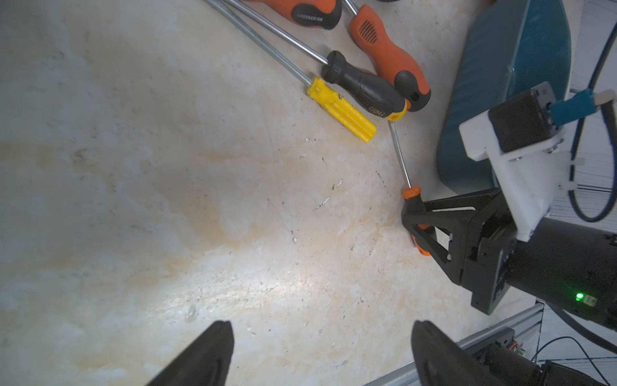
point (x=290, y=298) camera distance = 185 millimetres
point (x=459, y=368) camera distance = 64 millimetres
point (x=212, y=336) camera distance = 80 millimetres
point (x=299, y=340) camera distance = 193 millimetres
